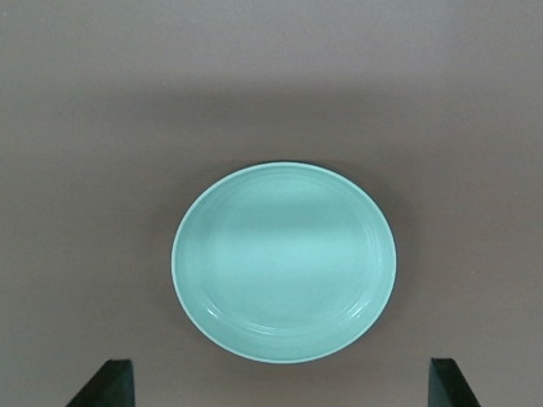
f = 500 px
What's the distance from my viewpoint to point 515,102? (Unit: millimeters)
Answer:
Somewhere near 412 mm.
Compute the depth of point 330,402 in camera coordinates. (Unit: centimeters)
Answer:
52.7 cm.
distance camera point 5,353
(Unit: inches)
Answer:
Point 5,353 sits about 20.4 in away.
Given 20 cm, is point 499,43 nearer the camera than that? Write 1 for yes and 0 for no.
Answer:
0
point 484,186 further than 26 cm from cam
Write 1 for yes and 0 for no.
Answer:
1
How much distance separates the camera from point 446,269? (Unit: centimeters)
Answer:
47.0 cm from the camera.
